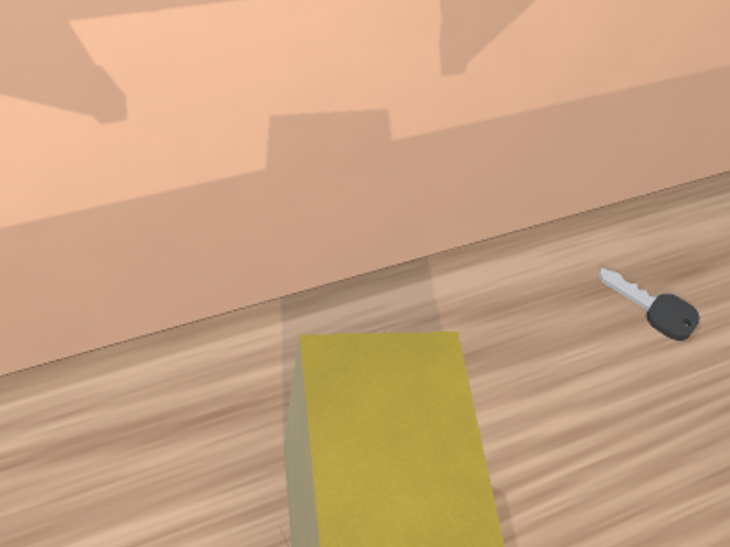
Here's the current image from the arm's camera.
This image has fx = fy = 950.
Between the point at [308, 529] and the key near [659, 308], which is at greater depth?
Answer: the key near [659, 308]
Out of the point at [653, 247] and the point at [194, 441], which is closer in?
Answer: the point at [194, 441]
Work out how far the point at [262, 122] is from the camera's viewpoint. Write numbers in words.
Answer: fifty-six centimetres
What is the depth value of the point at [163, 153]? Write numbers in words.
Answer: fifty-four centimetres
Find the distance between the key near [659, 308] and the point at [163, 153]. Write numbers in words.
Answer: twenty-nine centimetres
